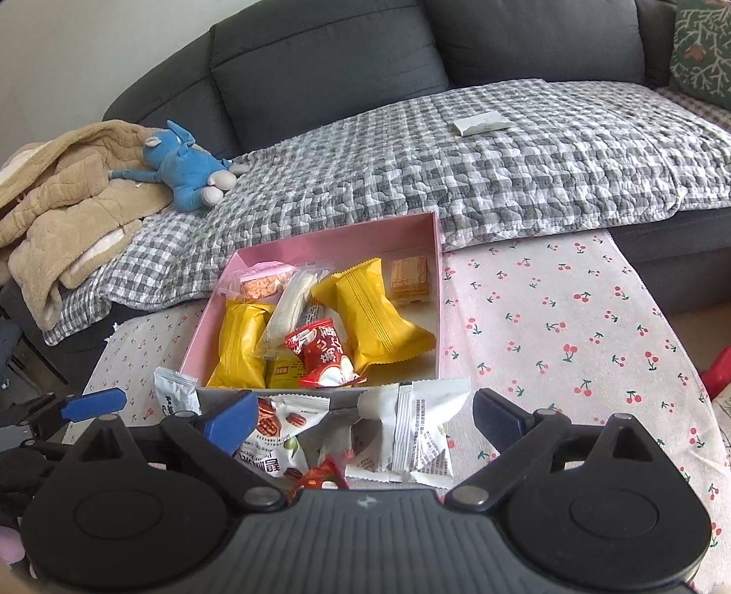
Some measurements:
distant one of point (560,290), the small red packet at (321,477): Point (560,290).
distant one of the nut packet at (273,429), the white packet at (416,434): The nut packet.
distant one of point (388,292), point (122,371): Point (122,371).
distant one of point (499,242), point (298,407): Point (499,242).
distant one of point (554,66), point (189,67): Point (189,67).
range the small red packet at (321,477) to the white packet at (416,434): 7.1cm.
